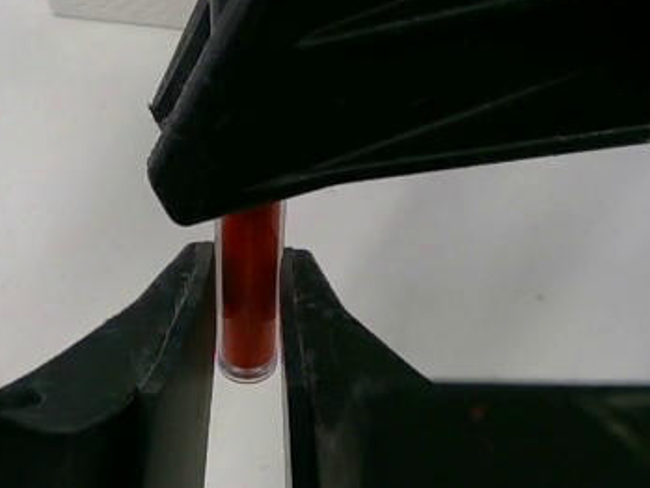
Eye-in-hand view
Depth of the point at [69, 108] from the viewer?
The camera is 41.1 centimeters from the point at [69, 108].
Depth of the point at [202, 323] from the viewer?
The camera is 11.3 centimeters from the point at [202, 323].
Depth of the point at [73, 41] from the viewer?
The camera is 42.4 centimeters from the point at [73, 41].
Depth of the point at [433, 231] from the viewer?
The camera is 42.0 centimeters from the point at [433, 231].
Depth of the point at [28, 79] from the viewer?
The camera is 41.2 centimeters from the point at [28, 79].
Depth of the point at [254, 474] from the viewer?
The camera is 36.4 centimeters from the point at [254, 474].
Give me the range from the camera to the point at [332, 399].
About 7.4 centimeters.
